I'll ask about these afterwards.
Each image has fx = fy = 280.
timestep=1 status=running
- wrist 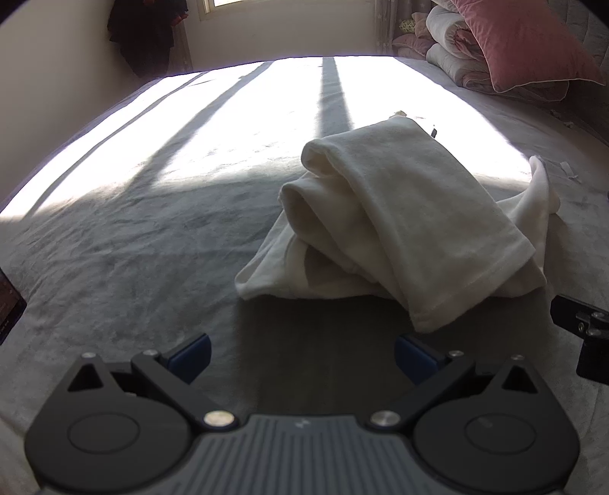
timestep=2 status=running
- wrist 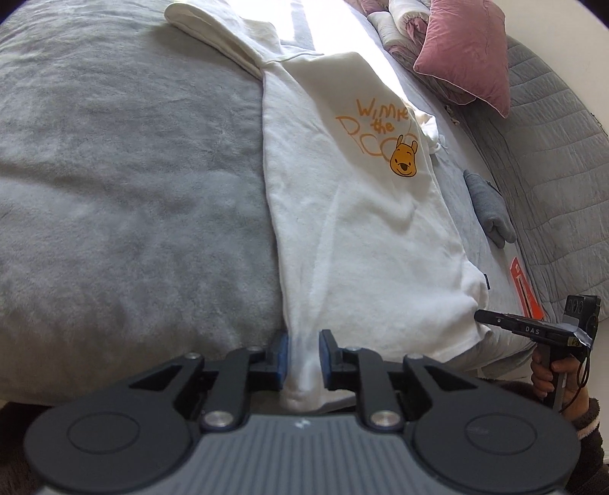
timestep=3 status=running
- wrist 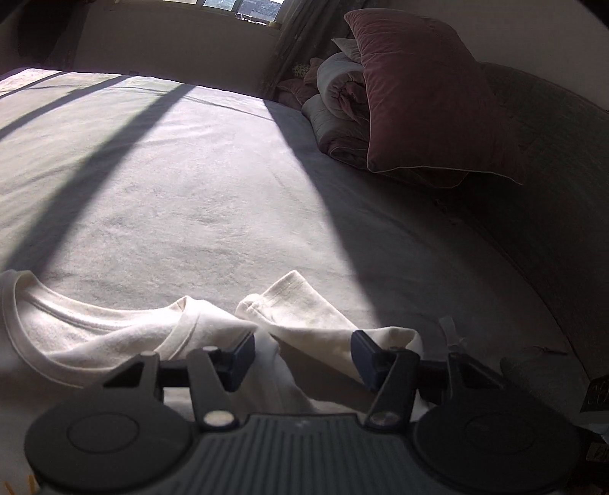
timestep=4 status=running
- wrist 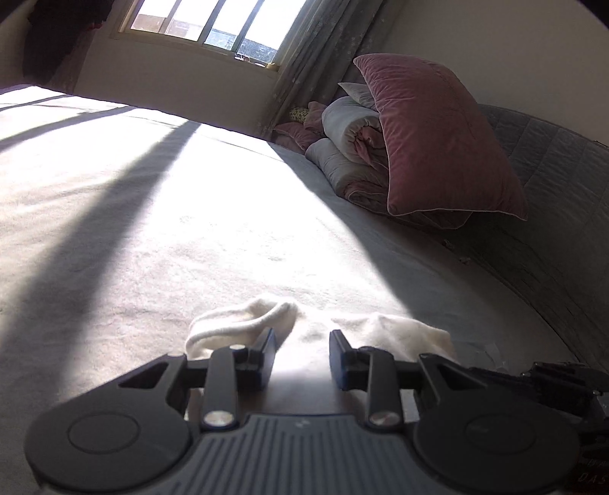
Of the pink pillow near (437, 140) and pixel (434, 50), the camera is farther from pixel (434, 50).
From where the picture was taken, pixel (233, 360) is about 9.0 centimeters away.
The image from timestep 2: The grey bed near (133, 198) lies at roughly 12.6 centimeters from the camera.
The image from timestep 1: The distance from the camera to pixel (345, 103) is 51.8 centimeters.
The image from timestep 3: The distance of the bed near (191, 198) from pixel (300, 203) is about 15.9 centimeters.
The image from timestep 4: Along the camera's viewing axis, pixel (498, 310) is 48.7 centimeters out.
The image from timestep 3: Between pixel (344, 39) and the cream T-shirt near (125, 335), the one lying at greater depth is pixel (344, 39).
